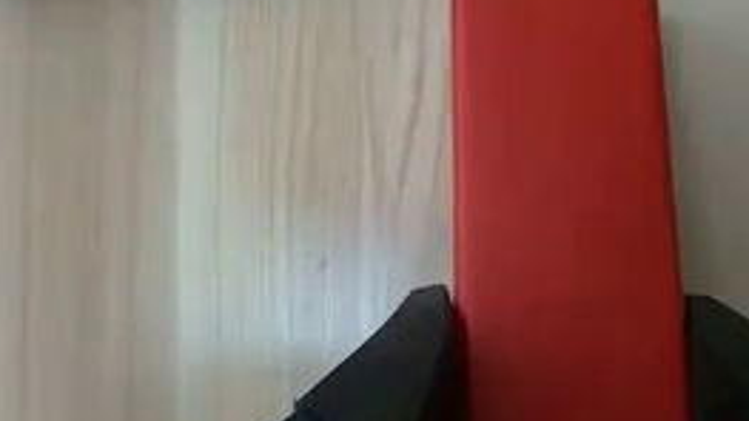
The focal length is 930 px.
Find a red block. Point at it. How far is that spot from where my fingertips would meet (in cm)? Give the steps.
Where the fingertips would meet: pixel (572, 340), depth ≈ 11.0 cm
Red block: pixel (556, 285), depth ≈ 9.8 cm
Ahead = object depth - fingertip depth = 9.8 - 11.0 = -1.2 cm
Right of the fingertips ≈ -0.3 cm
Down from the fingertips ≈ -0.8 cm
Distance = √(ahead² + right² + down²) = √((-1.2)² + (-0.3)² + (-0.8)²) = 1.5 cm
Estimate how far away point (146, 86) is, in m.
0.126
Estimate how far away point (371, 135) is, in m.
0.123
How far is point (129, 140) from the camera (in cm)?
12.6
